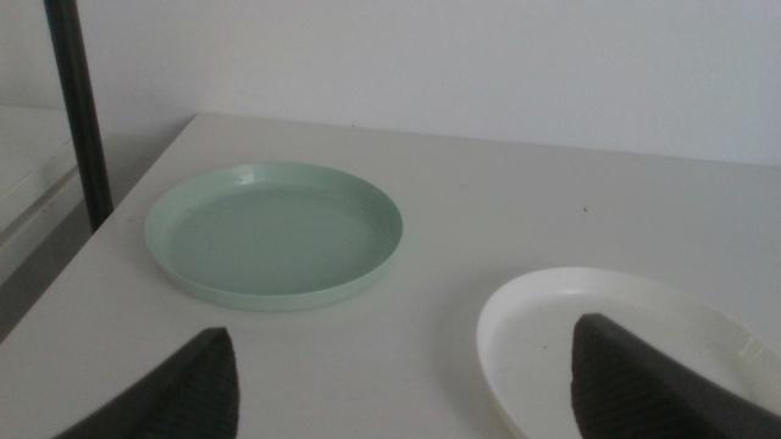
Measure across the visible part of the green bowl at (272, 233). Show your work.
Actual span ≈ 18.3 cm
Edge pixels: (145, 236), (400, 236)
Apparent span = 400 − 145 = 255 px
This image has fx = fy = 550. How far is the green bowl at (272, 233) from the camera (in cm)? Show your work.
Distance from the camera = focal length × actual span ÷ apparent span = 550 × 18.3 ÷ 255 = 39.5 cm
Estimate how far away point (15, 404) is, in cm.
28.0
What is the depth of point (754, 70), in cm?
59.1
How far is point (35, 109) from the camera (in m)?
0.583
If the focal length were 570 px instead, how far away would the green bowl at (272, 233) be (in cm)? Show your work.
Distance from the camera = focal length × actual span ÷ apparent span = 570 × 18.3 ÷ 255 = 40.9 cm
